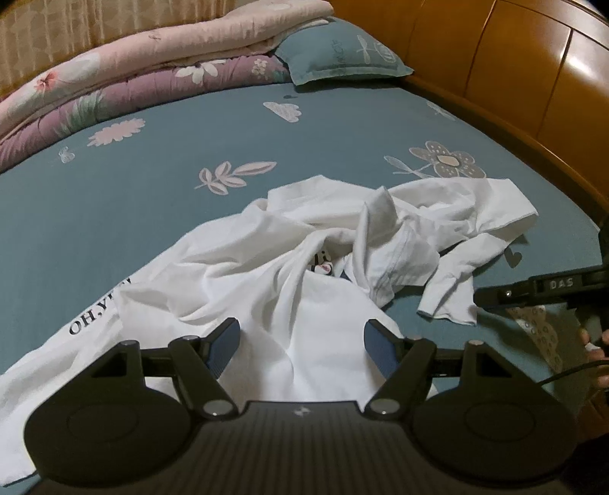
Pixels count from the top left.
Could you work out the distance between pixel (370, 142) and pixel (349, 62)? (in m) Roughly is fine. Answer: roughly 0.40 meters
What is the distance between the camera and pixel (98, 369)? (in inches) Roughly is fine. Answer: roughly 3 inches
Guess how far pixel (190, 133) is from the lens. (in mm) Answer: roughly 480 millimeters
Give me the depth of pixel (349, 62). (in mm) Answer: roughly 681 millimeters
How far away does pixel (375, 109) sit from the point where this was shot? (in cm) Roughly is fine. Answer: roughly 63 centimeters
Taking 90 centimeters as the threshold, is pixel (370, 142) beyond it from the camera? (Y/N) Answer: N
